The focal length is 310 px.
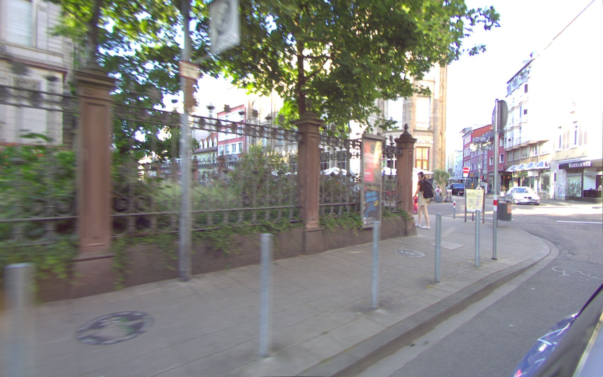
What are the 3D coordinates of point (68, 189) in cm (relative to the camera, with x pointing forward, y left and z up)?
(355, 261, -5)

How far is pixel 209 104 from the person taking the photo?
4515 millimetres

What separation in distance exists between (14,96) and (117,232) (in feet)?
5.66

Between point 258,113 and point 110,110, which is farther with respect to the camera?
point 258,113

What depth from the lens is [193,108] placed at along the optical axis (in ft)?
13.2

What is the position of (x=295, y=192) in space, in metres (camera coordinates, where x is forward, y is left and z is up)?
(5.68, 0.04, -0.13)

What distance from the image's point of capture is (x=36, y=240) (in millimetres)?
3336

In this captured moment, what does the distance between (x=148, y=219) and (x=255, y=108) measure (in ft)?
7.52

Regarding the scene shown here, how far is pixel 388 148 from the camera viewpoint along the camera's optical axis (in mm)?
7551

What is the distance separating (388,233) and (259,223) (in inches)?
140

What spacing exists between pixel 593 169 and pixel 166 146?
38.6 m

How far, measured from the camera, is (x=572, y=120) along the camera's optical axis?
104ft

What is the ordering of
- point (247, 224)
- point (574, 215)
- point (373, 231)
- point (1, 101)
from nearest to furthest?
point (1, 101), point (247, 224), point (373, 231), point (574, 215)

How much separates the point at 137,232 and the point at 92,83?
1768mm

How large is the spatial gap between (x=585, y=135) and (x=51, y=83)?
39.6 m

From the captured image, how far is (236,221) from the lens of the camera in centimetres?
496

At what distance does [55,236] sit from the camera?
350 cm

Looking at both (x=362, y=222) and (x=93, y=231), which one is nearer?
(x=93, y=231)

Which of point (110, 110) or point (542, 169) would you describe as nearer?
point (110, 110)

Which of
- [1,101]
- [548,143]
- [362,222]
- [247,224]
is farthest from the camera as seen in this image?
[548,143]

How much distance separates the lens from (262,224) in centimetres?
518

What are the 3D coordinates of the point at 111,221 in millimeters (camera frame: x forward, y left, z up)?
(4085, 2430, -460)

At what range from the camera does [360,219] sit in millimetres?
6623
